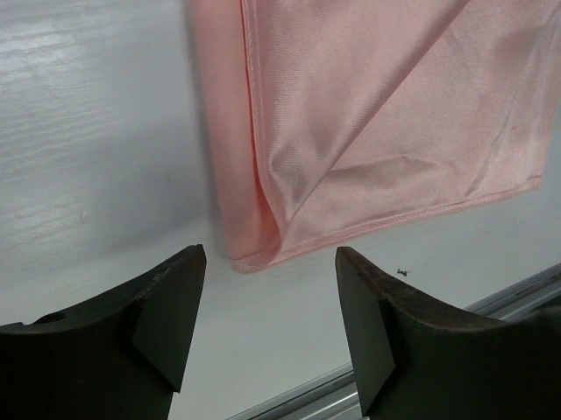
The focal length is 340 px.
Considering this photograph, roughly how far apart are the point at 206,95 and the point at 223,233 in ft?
0.246

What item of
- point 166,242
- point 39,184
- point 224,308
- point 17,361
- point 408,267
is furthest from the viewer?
point 408,267

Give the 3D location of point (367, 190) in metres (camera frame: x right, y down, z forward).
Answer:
(0.054, -0.016, 0.219)

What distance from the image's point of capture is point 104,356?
6.7 centimetres

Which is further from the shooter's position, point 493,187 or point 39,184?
point 493,187

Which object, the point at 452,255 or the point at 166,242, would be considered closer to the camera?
the point at 166,242

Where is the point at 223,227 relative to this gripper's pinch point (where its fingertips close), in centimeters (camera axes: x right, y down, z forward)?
(-2.8, -0.9, 4.5)

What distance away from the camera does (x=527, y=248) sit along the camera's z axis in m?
0.318

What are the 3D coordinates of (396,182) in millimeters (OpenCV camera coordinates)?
(75, -21, 225)

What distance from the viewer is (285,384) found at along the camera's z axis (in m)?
0.265

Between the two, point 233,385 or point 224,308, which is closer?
point 224,308

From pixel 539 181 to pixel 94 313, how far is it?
1.096ft

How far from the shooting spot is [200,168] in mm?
177

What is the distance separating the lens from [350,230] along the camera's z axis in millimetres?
226

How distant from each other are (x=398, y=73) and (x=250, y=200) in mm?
112

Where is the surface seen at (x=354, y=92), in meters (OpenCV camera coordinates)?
(0.040, -0.068, 0.189)

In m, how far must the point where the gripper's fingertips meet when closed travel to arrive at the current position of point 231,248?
0.058

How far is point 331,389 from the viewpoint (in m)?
0.283

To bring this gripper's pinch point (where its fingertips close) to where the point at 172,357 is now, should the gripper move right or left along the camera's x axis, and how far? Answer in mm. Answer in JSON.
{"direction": "left", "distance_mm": 29}

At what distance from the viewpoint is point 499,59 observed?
0.219 metres

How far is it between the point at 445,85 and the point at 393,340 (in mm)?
190

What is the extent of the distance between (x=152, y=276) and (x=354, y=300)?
65 mm

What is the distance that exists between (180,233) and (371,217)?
122 millimetres

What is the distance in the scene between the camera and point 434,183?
0.782ft

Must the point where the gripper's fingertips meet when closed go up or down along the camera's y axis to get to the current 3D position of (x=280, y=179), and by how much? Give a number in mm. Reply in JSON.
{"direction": "up", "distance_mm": 36}

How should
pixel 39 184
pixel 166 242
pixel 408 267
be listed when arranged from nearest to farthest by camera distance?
1. pixel 39 184
2. pixel 166 242
3. pixel 408 267

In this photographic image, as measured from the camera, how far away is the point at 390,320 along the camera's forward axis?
0.077 metres
